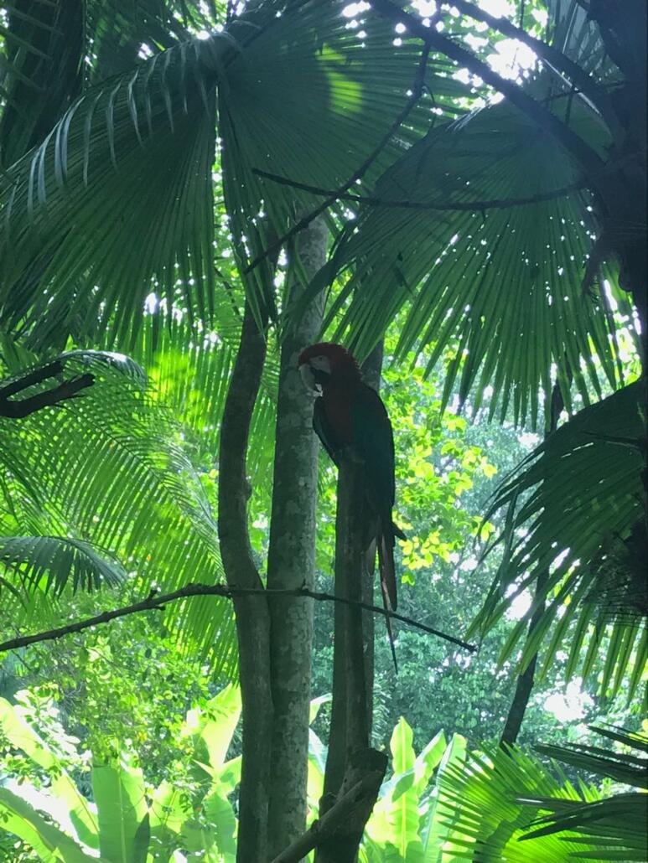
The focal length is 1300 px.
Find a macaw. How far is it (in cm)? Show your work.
Location: (366, 437)
Edges: (328, 342), (395, 663)
Span in the image = √((395 - 328)² + (663 - 342)²) = 328 px
True span ≈ 87.5 cm
Distance from the camera = focal length × true span / span in the image = 1300 × 87.5 / 328 = 346.8 cm
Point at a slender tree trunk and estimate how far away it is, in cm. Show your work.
Location: (293, 564)
Edges: (277, 853), (311, 223)
Span in the image = √((311 - 277)² + (853 - 223)²) = 631 px
True span ≈ 188.3 cm
Distance from the camera = focal length × true span / span in the image = 1300 × 188.3 / 631 = 387.9 cm
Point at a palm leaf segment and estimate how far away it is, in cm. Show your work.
Location: (483, 260)
Edges: (457, 122), (516, 421)
Span in the image = √((516 - 457)² + (421 - 122)²) = 305 px
True span ≈ 72.7 cm
Distance from the camera = focal length × true span / span in the image = 1300 × 72.7 / 305 = 309.9 cm
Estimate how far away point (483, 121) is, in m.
2.96
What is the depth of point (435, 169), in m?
2.94
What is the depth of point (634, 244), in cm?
229.9
